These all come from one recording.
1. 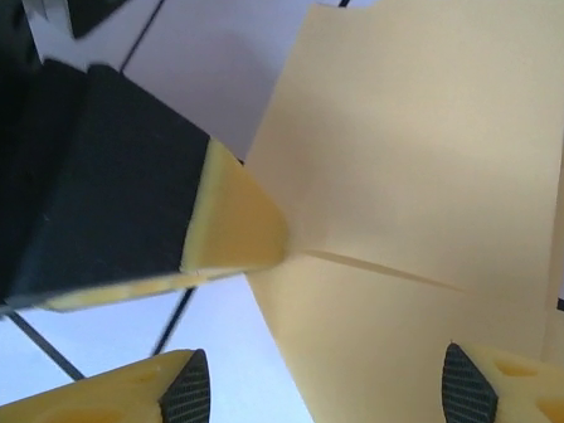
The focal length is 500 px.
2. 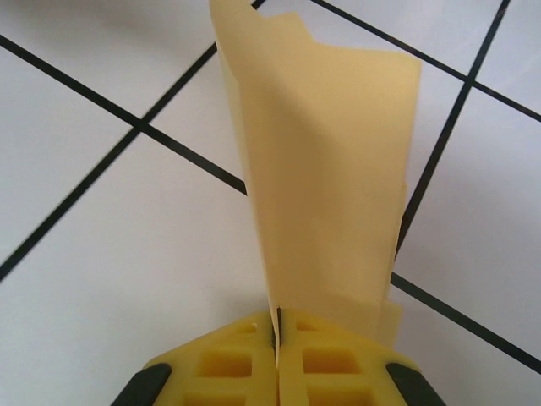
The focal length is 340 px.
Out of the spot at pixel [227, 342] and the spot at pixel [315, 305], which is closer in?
The spot at pixel [227, 342].
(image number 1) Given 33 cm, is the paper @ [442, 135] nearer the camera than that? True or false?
True.
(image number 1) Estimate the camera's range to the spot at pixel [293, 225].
17.4 cm.
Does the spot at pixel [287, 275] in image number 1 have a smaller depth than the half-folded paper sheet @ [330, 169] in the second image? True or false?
False.
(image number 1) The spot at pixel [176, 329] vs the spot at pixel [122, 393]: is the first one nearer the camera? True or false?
False.
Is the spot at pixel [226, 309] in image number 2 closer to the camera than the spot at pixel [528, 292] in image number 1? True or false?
True.
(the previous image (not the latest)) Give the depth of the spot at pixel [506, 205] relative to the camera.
14.3 cm.
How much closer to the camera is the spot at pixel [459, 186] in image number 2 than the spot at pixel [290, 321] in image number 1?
3.7 cm.
